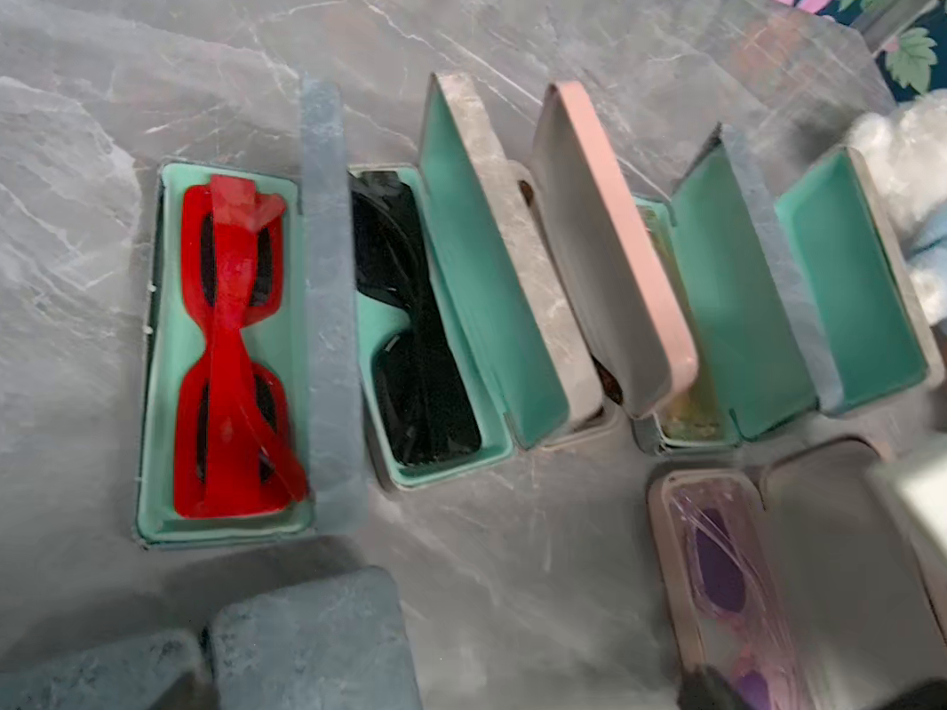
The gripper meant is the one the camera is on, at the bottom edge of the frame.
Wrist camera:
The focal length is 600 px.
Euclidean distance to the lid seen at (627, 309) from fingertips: 21.6cm.
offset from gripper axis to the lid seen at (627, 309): Right 7.5cm, then down 2.2cm.
